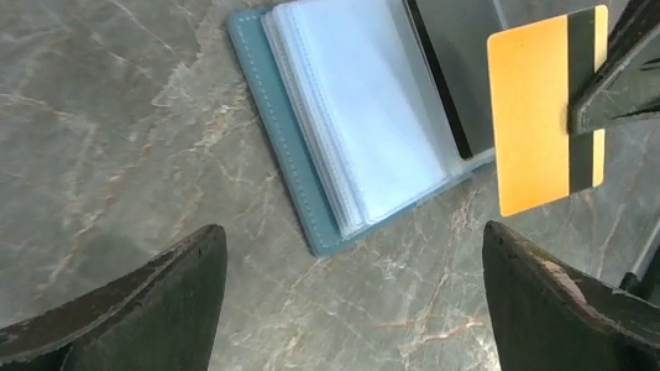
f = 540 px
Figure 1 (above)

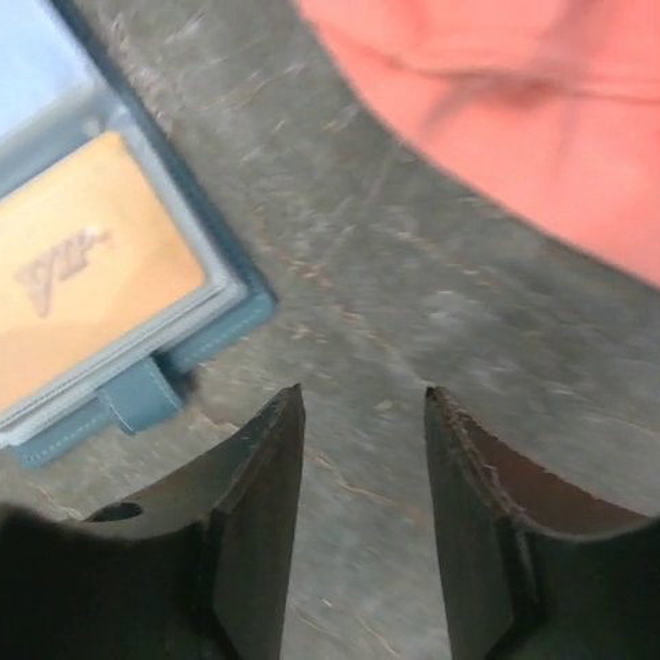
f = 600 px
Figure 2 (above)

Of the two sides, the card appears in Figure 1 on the right.
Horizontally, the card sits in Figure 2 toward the left.
